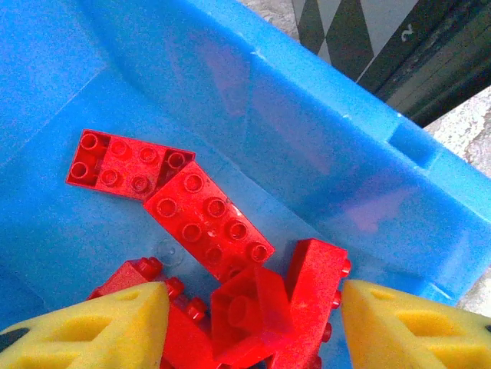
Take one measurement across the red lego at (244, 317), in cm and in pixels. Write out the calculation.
Physical size: about 3.6 cm
Edge pixels: (211, 324), (289, 309)
Size in pixels = sqrt((289 - 211)^2 + (324 - 309)^2) = 79 px
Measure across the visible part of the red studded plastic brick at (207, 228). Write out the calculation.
Physical size: about 3.0 cm
Edge pixels: (186, 248), (233, 205)
Size in pixels = sqrt((233 - 186)^2 + (248 - 205)^2) = 64 px
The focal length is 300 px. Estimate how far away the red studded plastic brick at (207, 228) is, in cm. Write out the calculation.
Depth = focal length * physical size / size in pixels = 300 * 3.0 / 64 = 14.1 cm
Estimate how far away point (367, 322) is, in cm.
7.4
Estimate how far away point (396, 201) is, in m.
0.092
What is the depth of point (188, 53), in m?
0.107
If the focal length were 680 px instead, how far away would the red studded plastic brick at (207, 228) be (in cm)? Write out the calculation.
Depth = focal length * physical size / size in pixels = 680 * 3.0 / 64 = 31.9 cm
